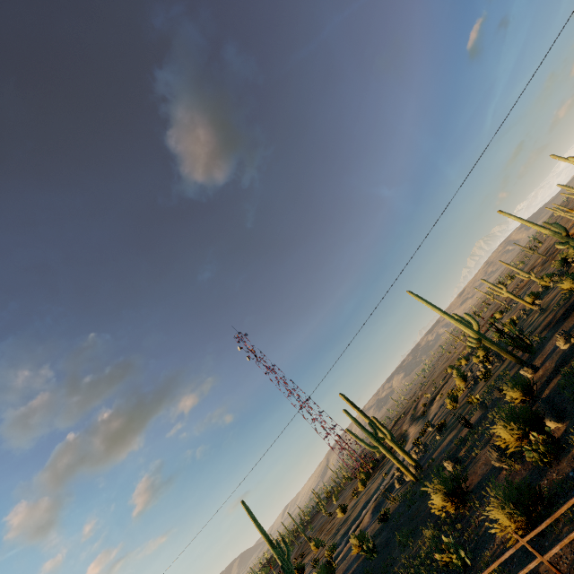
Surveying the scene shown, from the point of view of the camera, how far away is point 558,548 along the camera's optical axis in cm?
675

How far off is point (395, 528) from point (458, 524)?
10806mm

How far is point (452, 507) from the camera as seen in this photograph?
1430 cm

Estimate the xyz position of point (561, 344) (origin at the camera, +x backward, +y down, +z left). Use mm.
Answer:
(-17781, 3584, -17031)

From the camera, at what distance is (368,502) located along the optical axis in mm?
43344

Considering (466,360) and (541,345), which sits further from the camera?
(466,360)

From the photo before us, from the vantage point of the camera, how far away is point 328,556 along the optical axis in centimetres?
3438

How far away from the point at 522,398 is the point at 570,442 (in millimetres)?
6956

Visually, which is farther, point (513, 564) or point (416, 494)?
point (416, 494)

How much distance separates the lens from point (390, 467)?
50.8 m

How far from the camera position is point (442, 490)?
14891 millimetres

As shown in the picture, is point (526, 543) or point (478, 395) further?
point (478, 395)

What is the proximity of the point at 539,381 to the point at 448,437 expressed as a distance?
489 inches

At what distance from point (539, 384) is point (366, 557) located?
17847mm

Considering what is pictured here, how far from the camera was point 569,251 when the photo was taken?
41375 millimetres

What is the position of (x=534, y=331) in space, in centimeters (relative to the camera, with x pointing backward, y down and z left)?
(-2878, 445, -2487)

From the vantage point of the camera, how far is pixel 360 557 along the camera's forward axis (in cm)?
2273

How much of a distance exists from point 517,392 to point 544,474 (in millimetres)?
7242

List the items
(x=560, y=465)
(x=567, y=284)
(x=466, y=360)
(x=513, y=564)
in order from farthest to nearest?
(x=466, y=360), (x=567, y=284), (x=560, y=465), (x=513, y=564)

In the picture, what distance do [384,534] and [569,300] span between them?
25.8 m

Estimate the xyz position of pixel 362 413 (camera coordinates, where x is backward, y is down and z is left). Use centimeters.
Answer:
(-3075, 1350, -812)

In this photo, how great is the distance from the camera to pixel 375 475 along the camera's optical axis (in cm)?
6197

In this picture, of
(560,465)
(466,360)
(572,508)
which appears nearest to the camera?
(572,508)
